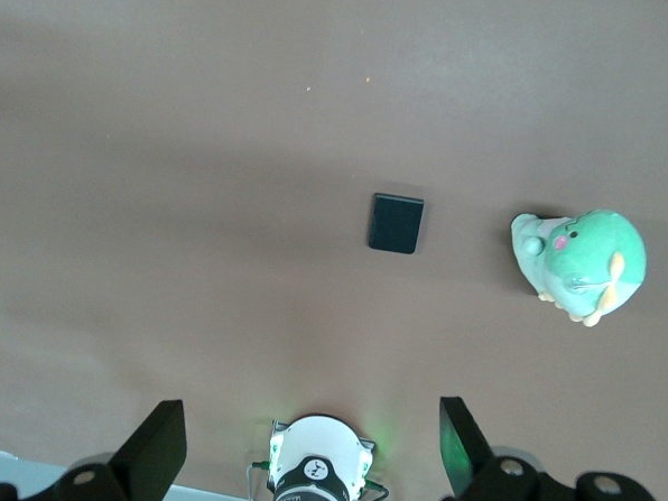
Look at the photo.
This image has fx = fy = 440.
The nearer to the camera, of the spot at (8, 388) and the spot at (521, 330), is the spot at (521, 330).
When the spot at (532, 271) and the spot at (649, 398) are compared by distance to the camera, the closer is the spot at (532, 271).
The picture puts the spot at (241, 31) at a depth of 59 cm.
